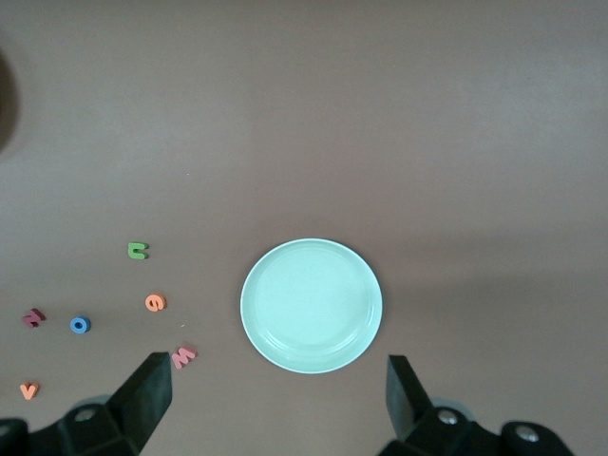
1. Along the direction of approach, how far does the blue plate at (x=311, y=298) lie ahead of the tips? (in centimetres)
Roughly 36.4 centimetres.
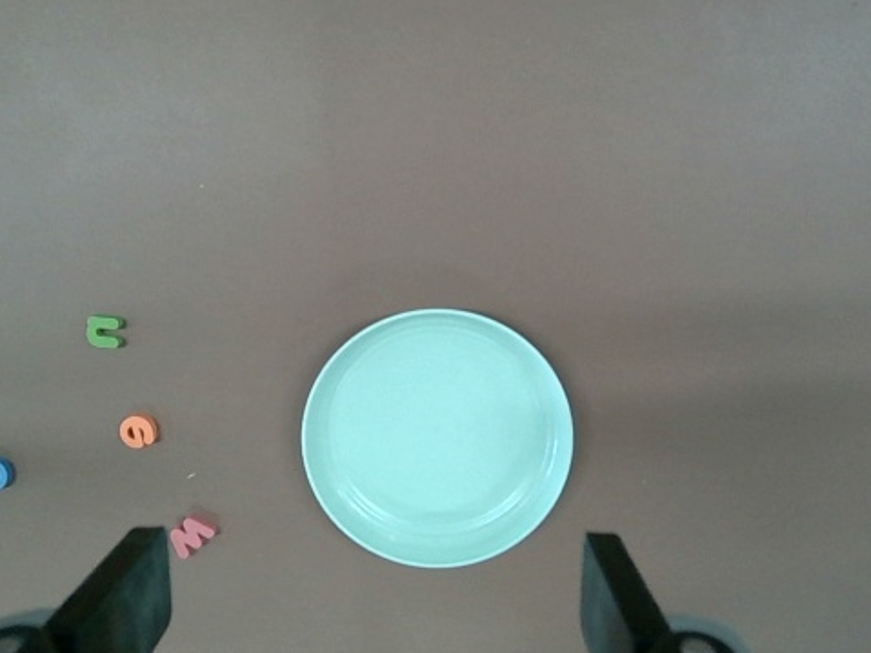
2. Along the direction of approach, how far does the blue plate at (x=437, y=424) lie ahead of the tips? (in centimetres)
Roughly 36.4 centimetres.
